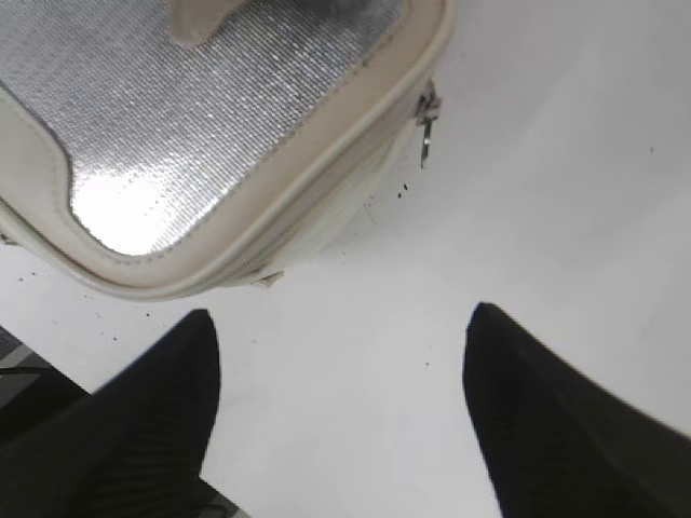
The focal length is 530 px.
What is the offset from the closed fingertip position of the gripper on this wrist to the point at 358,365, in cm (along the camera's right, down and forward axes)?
(0.7, 4.0, 15.5)

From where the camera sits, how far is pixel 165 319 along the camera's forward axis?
0.287 m

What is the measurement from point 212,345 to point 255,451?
19.5 cm

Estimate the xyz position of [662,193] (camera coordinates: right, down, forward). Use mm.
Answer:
(150, -22, 254)

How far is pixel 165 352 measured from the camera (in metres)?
0.096

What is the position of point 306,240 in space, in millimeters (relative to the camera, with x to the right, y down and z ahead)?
(-16, 0, 208)

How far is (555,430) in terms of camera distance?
0.076 meters

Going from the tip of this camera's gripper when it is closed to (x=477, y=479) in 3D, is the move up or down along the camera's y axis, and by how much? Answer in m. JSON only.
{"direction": "down", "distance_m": 0.097}

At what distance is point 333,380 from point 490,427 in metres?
0.180

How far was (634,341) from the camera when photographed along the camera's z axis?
259 millimetres

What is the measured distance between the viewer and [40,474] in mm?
63

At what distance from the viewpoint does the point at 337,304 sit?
0.904ft

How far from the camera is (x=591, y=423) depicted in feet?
0.243

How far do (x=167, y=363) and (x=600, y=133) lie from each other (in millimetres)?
236

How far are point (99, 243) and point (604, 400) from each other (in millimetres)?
138

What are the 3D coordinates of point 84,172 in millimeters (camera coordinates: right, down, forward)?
(-78, -20, 159)

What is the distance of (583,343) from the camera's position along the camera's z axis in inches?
10.30

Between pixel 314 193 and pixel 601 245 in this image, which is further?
pixel 601 245

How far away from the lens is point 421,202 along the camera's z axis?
0.879 ft

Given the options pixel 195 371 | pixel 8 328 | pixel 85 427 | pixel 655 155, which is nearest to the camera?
pixel 85 427

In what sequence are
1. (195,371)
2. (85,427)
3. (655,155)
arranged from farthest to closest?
(655,155) > (195,371) > (85,427)

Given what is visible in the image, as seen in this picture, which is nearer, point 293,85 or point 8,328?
point 293,85

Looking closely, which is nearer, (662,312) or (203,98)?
(203,98)

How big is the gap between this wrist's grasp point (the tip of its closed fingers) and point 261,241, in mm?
48

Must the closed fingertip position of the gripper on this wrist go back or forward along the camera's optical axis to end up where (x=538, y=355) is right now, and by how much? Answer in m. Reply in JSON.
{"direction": "back", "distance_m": 0.027}

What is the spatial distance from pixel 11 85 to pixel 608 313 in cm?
26.2

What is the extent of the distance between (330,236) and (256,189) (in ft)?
0.398
